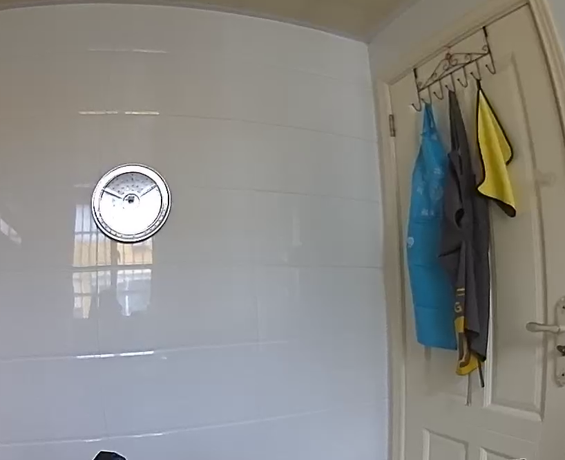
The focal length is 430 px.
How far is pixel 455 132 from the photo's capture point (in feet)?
4.99

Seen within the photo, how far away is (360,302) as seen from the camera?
6.012 feet

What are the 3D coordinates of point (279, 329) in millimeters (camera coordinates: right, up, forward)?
(-13, -385, 1670)

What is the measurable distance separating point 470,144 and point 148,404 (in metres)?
1.48

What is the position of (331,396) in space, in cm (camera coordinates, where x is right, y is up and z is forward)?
(20.2, -68.3, 170.1)

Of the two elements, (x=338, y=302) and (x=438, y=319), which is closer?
(x=438, y=319)

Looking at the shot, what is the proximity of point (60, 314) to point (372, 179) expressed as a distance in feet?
4.66

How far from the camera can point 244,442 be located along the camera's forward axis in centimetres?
152.6

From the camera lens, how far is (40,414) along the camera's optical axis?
1274 mm

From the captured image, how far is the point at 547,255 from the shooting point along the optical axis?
1.13 m

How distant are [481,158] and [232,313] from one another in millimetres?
1053

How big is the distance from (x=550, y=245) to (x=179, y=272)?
1253mm

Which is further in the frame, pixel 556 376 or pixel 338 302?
pixel 338 302

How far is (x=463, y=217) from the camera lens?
4.454 feet

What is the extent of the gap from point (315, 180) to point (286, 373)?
0.81 meters

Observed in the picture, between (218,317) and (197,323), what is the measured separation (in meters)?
0.09

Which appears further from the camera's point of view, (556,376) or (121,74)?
(121,74)

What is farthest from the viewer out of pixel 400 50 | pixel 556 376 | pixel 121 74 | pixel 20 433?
pixel 400 50

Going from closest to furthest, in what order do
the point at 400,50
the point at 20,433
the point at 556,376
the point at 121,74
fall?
the point at 556,376, the point at 20,433, the point at 121,74, the point at 400,50

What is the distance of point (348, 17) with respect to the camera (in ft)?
6.40

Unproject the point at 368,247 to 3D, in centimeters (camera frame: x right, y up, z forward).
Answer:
(37.5, -7.4, 189.5)

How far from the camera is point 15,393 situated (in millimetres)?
1256

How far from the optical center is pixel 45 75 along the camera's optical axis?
1495 mm
